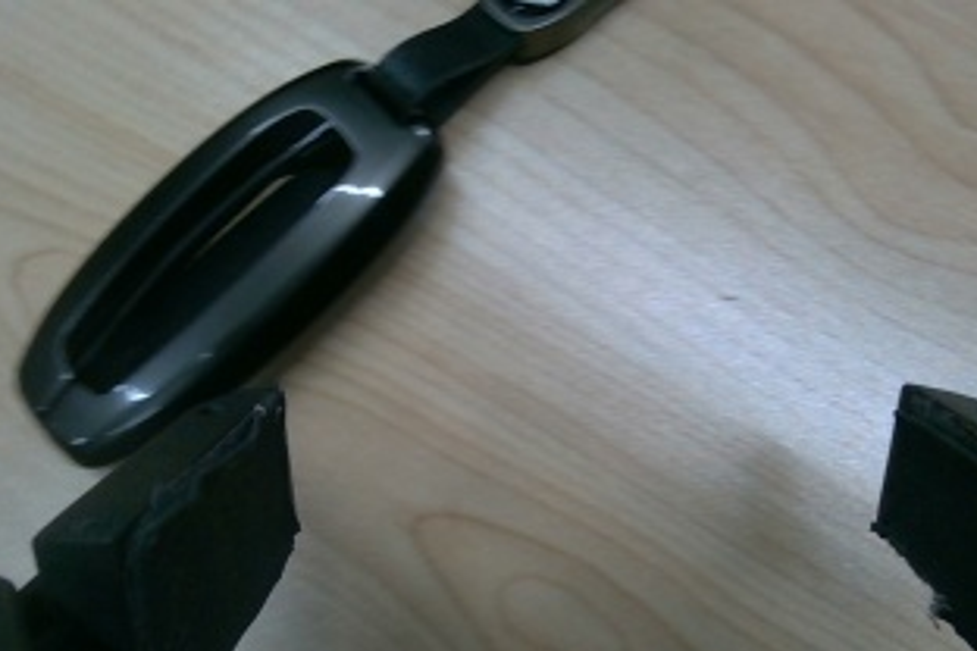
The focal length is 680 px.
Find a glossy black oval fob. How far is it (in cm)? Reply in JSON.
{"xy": [270, 217], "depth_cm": 12.0}
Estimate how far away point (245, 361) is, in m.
0.119
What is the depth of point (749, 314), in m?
0.128
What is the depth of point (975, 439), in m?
0.074
